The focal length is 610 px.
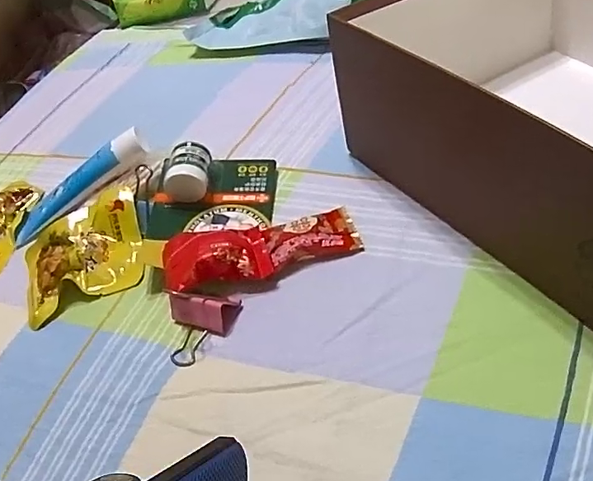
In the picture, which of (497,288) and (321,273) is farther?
(321,273)

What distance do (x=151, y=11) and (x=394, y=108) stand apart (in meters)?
0.531

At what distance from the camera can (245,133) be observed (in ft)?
1.752

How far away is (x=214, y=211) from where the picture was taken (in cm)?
44.9

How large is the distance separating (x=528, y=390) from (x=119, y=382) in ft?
0.800

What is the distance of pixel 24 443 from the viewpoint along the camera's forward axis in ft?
1.155

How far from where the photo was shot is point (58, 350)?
40.2cm

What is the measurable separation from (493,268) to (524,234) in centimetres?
4.2

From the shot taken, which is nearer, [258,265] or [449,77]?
[449,77]

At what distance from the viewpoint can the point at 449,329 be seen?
34.3 cm

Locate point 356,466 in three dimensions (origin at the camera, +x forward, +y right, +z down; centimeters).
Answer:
(29.6, 2.8, 11.4)

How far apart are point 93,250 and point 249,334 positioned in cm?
14.8

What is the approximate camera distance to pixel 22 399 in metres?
0.378

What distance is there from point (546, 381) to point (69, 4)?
1443mm

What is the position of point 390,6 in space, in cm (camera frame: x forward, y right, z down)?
(42.3, 6.2, -17.1)

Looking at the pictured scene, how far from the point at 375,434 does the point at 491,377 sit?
0.070 m

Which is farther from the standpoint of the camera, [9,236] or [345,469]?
[9,236]

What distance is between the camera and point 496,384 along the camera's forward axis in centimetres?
31.0

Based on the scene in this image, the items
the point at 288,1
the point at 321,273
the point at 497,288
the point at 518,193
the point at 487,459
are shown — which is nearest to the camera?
the point at 487,459

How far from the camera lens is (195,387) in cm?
35.3

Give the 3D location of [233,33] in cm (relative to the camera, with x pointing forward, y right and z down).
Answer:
(66.4, -7.7, -23.0)

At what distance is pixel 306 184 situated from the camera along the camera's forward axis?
0.465m

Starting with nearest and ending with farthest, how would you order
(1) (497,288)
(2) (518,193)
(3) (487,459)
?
(3) (487,459) → (2) (518,193) → (1) (497,288)
